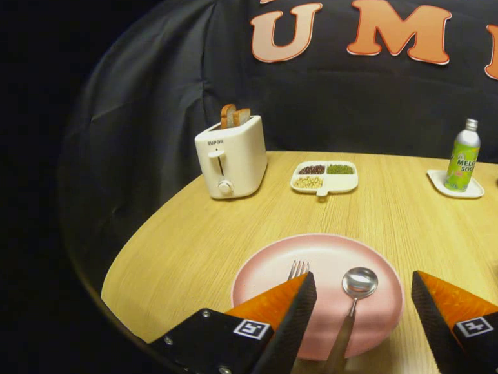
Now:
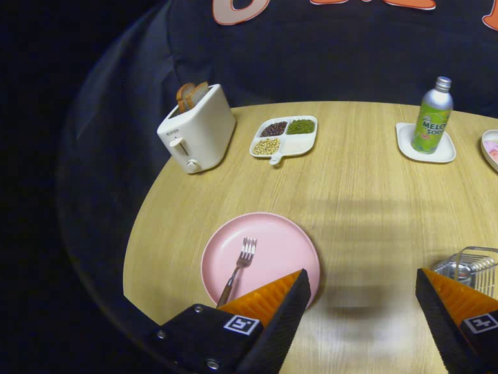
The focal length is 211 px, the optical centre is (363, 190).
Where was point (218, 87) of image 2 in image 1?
[259, 118]
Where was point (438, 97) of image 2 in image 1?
[468, 136]
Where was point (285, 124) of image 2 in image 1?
[323, 167]
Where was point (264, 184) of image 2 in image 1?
[309, 215]
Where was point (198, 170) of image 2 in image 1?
[228, 195]
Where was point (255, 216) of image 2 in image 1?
[310, 237]
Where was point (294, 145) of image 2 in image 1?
[337, 184]
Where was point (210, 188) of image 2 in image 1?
[242, 215]
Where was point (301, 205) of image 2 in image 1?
[357, 233]
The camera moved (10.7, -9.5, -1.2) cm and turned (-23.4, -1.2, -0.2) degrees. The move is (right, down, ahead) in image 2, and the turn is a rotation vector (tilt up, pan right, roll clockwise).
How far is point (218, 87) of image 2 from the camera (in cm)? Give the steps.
In image 1: (259, 118)
Lens distortion: too large to triangulate
Depth: about 38.1 cm
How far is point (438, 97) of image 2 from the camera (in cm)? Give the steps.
In image 1: (468, 136)
Lens distortion: too large to triangulate
Depth: about 33.3 cm
